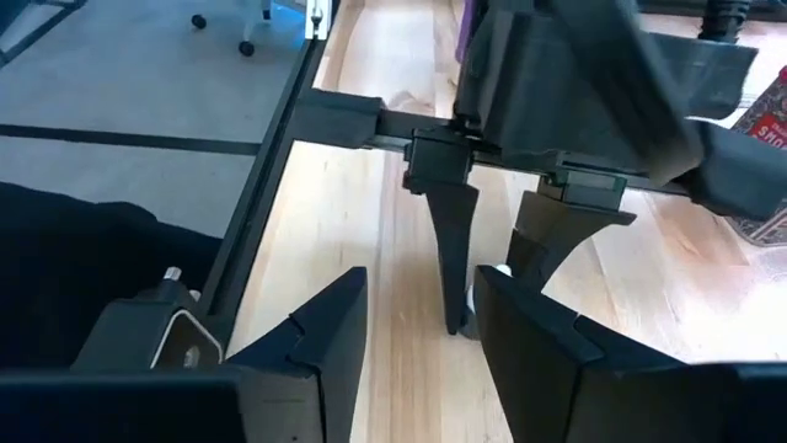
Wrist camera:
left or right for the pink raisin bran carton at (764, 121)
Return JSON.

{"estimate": "right"}

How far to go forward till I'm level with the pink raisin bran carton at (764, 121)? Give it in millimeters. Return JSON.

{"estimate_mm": 129}

